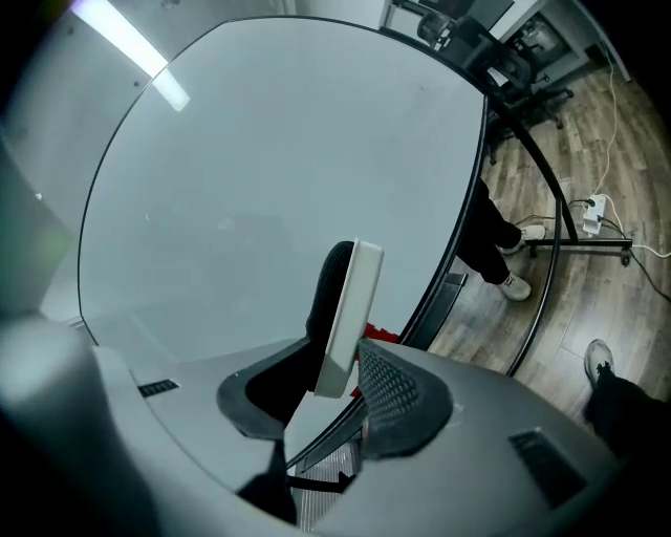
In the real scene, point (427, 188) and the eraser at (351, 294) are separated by 164 millimetres, point to point.
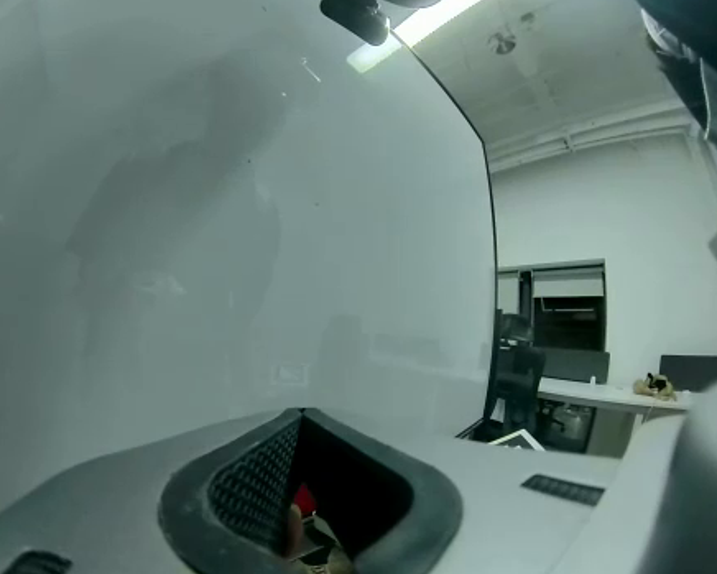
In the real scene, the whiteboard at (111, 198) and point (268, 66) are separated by 184 millimetres, point to point.
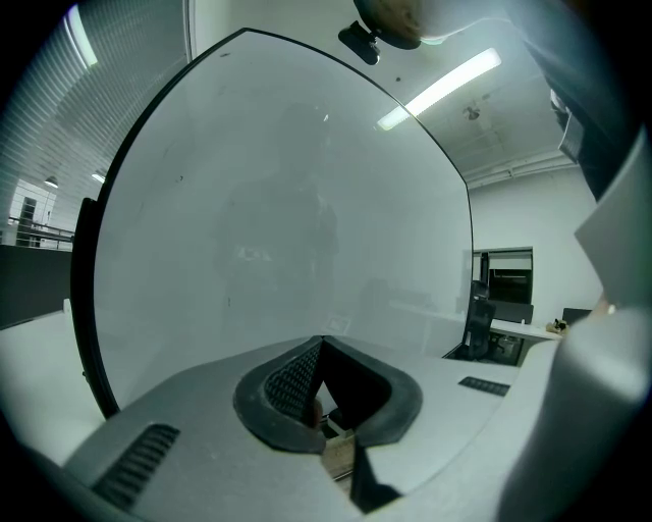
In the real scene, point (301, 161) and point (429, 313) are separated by 426 millimetres, point to point.
